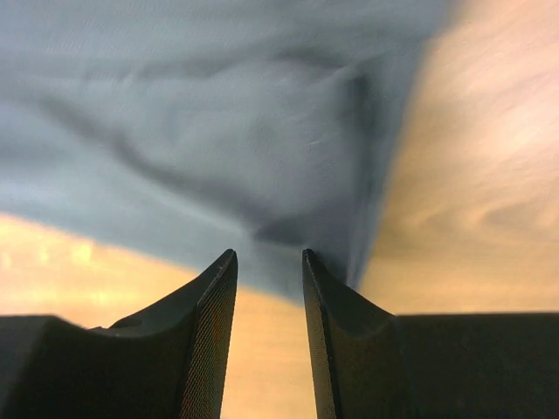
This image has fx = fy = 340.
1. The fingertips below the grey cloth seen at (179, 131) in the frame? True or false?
true
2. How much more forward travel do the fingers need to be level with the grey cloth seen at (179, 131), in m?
0.04
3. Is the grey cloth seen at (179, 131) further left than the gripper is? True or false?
true
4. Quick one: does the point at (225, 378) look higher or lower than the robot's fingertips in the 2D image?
lower
